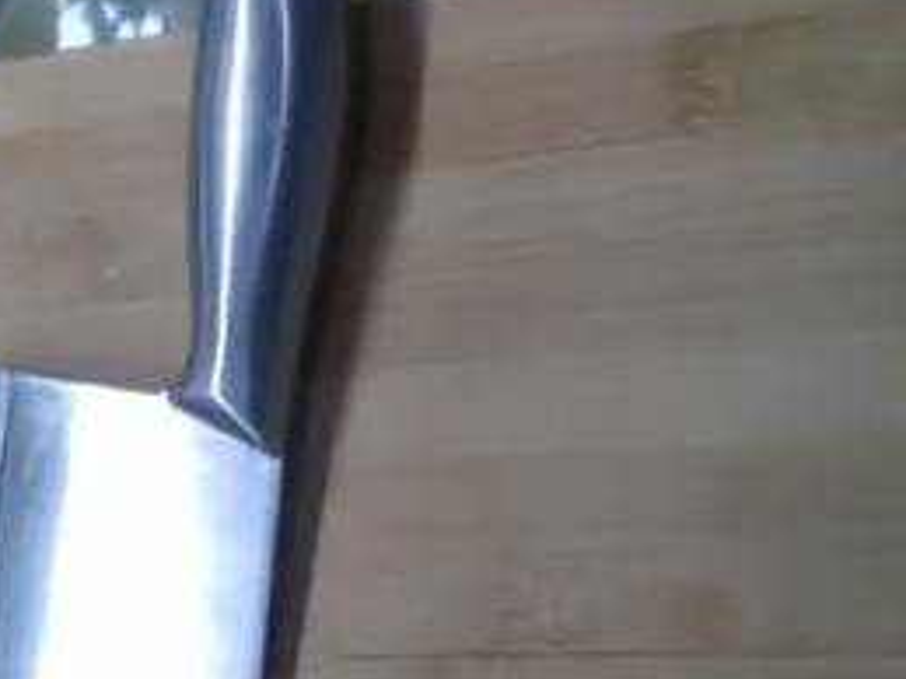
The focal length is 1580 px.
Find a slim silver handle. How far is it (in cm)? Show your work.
Position in the image: (274, 5)
Edge pixels: (195, 166), (335, 178)
Apparent size = √((335 − 195)² + (178 − 166)²) = 141 px
Real size ≈ 2.9 cm
Distance from the camera = focal length × real size ÷ apparent size = 1580 × 2.9 ÷ 141 = 32.5 cm
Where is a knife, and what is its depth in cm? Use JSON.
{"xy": [113, 540], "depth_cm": 34.9}
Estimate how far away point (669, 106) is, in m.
0.310
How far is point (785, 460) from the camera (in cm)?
30.2
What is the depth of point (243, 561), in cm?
33.8
